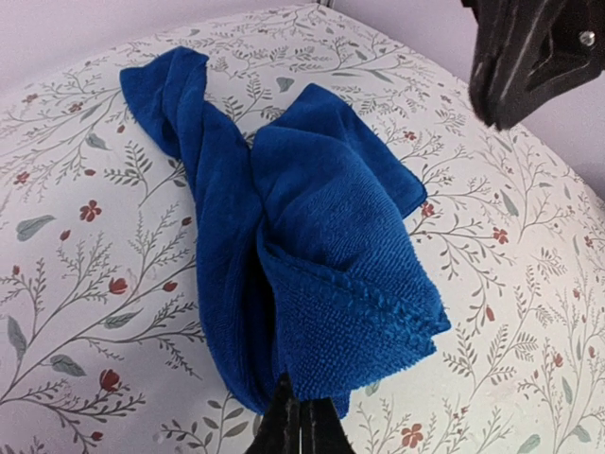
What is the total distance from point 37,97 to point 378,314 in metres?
0.36

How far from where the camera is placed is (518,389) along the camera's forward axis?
0.529 ft

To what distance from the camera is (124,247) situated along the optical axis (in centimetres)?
17.3

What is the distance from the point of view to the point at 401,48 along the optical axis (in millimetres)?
434

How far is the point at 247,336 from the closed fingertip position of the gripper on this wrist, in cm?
5.3

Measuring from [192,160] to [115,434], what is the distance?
0.16 m

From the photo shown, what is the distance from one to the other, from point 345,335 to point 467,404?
144 mm

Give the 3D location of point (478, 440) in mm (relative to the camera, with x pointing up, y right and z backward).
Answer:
(-129, 106, -140)

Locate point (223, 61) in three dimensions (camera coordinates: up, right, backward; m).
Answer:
(0.173, -0.082, -0.313)

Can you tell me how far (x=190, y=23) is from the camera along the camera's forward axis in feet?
1.23

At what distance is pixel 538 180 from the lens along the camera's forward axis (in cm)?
30.6

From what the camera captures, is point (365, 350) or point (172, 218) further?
point (172, 218)

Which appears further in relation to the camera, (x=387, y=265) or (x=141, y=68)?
(x=141, y=68)

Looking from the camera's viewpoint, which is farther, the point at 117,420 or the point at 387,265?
the point at 117,420

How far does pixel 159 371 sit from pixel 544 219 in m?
0.35

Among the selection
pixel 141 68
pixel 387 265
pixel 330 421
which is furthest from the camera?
pixel 141 68

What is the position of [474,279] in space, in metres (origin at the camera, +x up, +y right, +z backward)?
(-0.041, 0.126, -0.207)

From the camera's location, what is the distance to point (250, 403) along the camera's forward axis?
0.435 feet

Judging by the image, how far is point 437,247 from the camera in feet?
0.71

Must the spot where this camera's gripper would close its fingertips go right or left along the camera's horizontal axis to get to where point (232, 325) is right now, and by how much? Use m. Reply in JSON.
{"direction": "left", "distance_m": 0.031}

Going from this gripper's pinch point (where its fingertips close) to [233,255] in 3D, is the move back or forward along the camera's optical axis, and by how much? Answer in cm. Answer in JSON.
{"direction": "forward", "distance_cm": 6.1}

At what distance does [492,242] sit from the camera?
231 mm

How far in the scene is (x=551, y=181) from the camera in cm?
31.5

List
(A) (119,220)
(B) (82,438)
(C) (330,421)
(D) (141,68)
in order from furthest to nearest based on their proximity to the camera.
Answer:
(D) (141,68)
(A) (119,220)
(B) (82,438)
(C) (330,421)

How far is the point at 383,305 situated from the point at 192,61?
0.24 m

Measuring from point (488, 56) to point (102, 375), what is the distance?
0.680 ft

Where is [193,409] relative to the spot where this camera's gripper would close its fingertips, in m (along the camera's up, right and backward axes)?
(-0.038, -0.052, -0.038)
